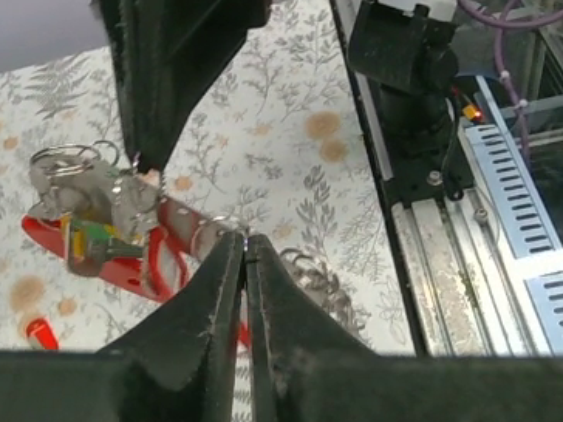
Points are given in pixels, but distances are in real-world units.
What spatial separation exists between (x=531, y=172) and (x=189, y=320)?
21.13 inches

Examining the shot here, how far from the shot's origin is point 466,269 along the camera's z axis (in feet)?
1.73

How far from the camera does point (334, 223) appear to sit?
579 millimetres

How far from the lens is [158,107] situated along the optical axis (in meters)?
0.20

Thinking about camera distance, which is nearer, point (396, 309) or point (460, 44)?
point (396, 309)

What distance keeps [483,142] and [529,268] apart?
142mm

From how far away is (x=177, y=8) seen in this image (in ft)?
0.66

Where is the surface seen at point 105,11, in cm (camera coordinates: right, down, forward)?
(-5.8, -6.6, 19.3)

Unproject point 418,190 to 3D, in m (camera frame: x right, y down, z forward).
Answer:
(0.128, -0.020, 0.573)

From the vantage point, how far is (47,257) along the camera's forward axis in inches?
24.69

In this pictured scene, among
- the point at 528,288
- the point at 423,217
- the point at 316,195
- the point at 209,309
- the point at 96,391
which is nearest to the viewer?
the point at 96,391

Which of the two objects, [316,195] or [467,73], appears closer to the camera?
[316,195]

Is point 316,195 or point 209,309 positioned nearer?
point 209,309

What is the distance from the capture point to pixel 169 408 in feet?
0.15

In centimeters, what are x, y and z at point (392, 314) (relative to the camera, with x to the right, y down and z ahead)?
(9.2, 8.6, 51.7)

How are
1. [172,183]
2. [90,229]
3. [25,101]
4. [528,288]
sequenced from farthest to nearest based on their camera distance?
[25,101] > [172,183] > [528,288] > [90,229]

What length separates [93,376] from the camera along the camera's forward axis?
35mm

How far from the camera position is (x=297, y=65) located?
2.348 ft

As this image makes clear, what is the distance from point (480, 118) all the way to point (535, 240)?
0.494 feet

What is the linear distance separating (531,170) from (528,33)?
194mm

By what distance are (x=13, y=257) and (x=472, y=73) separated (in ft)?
1.75

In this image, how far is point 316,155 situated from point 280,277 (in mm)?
526

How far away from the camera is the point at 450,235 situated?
548mm
